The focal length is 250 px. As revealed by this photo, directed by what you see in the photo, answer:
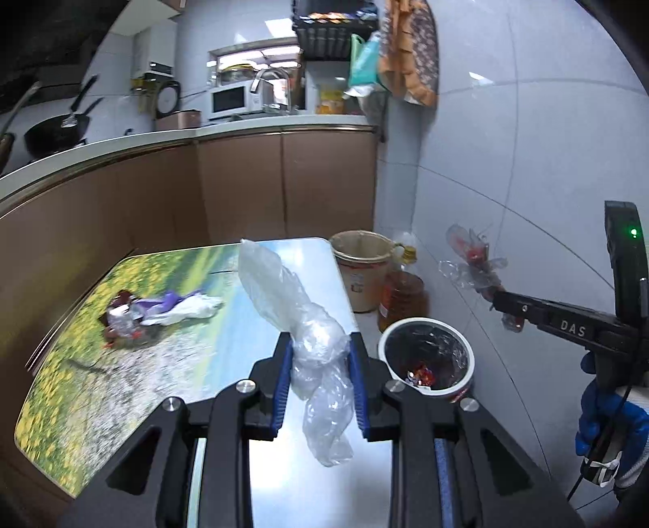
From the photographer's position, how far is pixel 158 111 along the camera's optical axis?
113.7cm

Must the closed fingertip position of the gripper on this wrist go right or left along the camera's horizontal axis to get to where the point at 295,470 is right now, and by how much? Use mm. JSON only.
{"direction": "left", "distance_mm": 24}

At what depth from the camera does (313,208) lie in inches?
48.52

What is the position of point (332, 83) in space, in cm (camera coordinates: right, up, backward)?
(6.9, 125.9, -130.1)

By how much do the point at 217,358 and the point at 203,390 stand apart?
51 mm

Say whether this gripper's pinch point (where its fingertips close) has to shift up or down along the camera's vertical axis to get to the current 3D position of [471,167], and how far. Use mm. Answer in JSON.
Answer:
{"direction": "up", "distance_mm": 326}

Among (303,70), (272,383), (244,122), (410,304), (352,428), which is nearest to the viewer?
(272,383)

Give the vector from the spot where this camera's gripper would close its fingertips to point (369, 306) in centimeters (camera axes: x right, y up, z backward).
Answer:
(20.3, -10.4, -90.3)

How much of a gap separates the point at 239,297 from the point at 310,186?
901mm

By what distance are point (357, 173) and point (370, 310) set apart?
2.130 ft

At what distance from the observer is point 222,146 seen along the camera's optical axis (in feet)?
3.449

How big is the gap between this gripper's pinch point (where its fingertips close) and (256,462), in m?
0.165

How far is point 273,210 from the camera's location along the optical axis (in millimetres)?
1235

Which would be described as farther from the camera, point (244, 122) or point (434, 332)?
point (244, 122)

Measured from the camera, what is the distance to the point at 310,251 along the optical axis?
0.539 meters

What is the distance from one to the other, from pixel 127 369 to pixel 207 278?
243 millimetres

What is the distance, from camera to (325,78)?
1.286 metres

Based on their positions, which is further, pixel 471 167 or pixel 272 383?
pixel 471 167

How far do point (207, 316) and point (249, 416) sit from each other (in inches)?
12.91

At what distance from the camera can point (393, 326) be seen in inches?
24.20

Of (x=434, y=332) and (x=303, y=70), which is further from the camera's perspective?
(x=303, y=70)

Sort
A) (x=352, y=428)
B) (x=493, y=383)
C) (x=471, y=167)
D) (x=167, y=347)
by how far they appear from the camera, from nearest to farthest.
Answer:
(x=352, y=428) < (x=167, y=347) < (x=493, y=383) < (x=471, y=167)

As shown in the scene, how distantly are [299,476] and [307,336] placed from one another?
169 millimetres

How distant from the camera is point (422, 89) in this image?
2.145 feet

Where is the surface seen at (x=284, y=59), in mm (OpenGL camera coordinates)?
(-274, 1560, -1312)

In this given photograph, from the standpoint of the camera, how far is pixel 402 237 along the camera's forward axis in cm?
105.5

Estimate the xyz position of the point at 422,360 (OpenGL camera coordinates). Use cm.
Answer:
(29.8, -25.7, -66.3)
